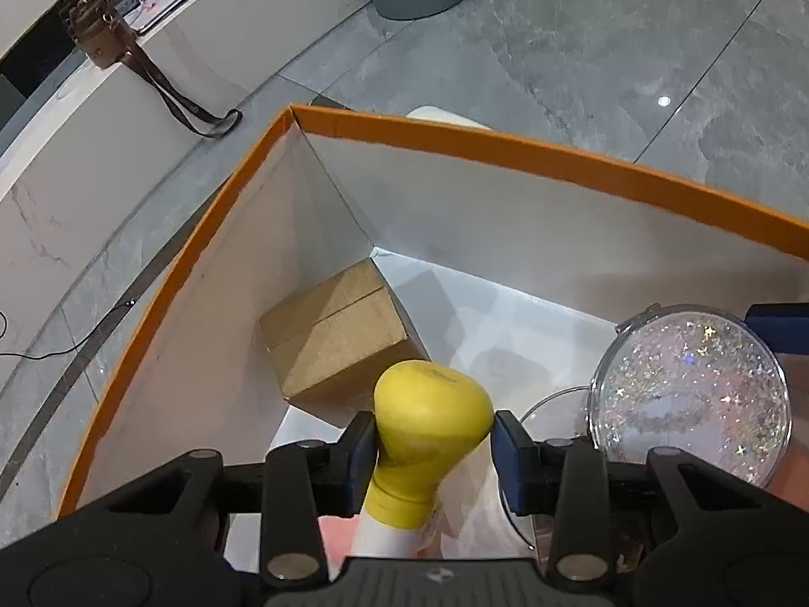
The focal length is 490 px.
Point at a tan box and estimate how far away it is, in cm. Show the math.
Position in the image: (332, 337)
Opposite edges: (279, 383), (402, 308)
Span in the image = sqrt((402 - 279)^2 + (383 - 308)^2) = 144 px
True span: about 5.8 cm
Depth = focal length * true span / span in the image = 490 * 5.8 / 144 = 19.7 cm
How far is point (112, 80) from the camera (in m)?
0.79
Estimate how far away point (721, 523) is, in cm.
6.2
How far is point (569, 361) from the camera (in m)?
0.23
